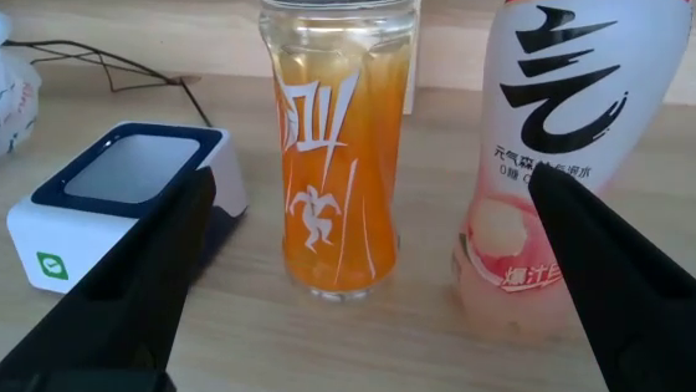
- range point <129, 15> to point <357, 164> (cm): 60
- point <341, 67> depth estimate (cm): 15
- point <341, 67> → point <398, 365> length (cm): 15
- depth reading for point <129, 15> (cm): 61
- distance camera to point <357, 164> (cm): 18
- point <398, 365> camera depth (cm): 21
